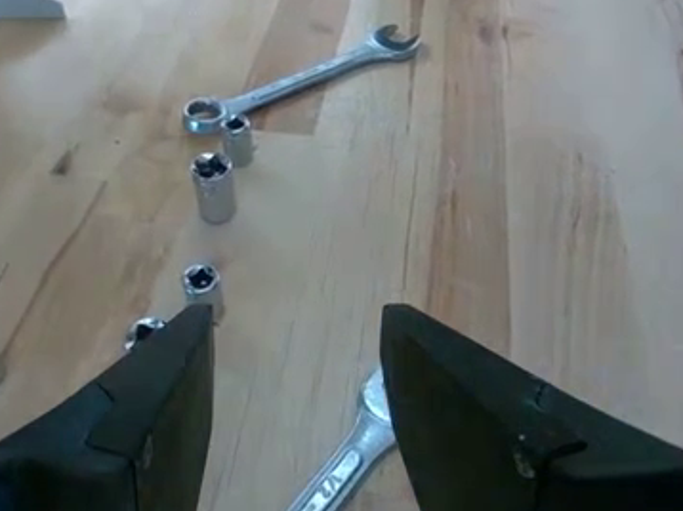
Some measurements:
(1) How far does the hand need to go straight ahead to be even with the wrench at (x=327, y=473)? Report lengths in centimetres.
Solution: 5.3
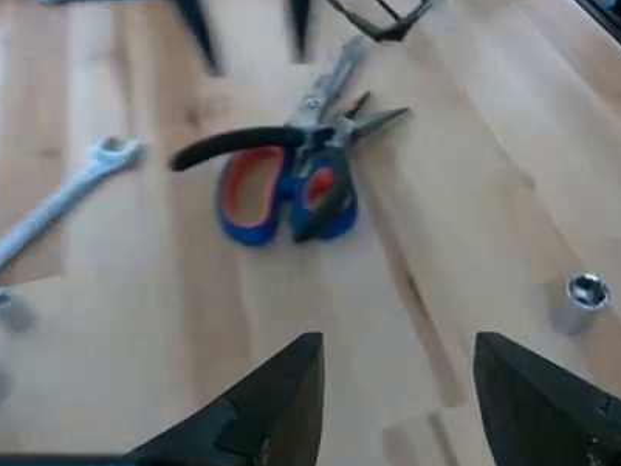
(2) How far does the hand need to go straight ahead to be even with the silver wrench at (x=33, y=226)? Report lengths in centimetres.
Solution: 16.9
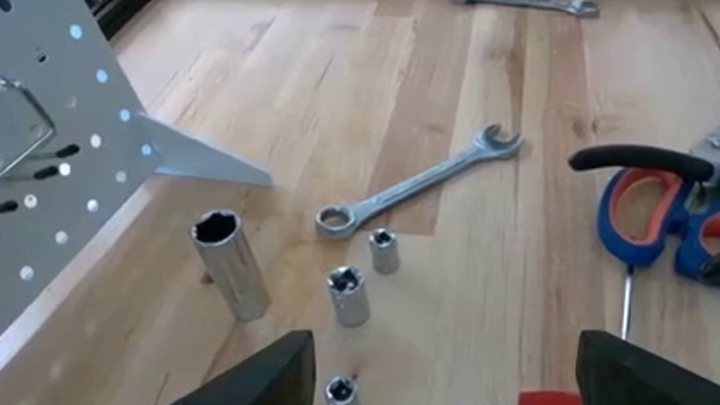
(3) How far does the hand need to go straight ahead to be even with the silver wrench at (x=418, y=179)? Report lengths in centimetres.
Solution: 22.6
